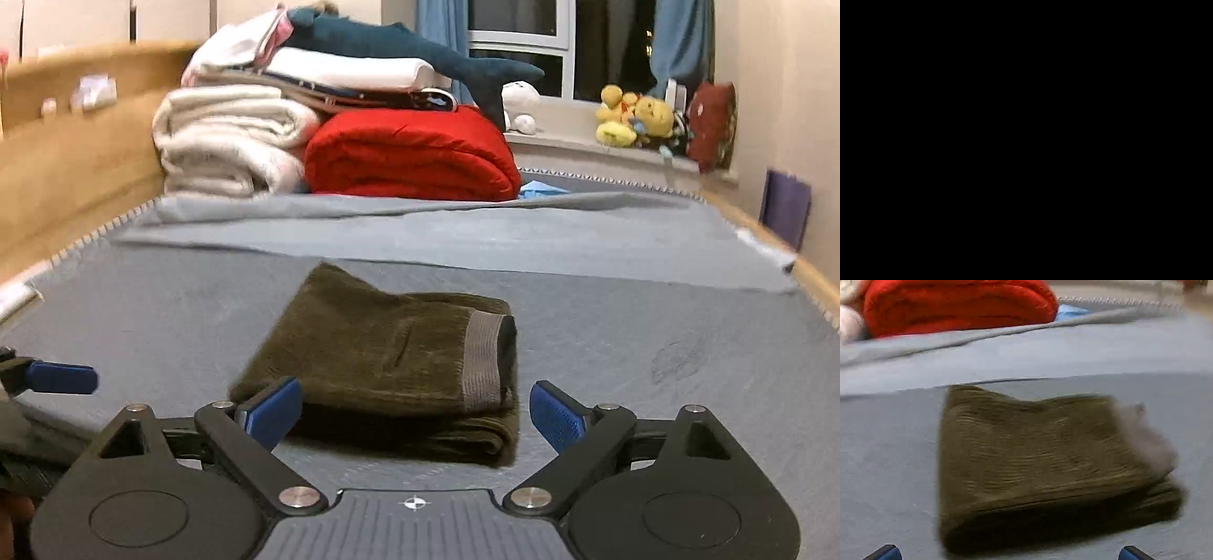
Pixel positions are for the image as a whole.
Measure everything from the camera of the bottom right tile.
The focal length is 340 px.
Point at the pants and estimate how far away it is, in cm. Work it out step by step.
Pixel: (1048, 469)
Endpoints: (939, 470), (1172, 470)
Size in the image = 1172 - 939 = 233 px
Actual size ≈ 28.6 cm
Depth = focal length · actual size / size in the image = 340 · 28.6 / 233 = 41.7 cm
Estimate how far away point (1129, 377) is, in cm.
74.8
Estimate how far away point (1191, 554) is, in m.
0.369
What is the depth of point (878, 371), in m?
0.780
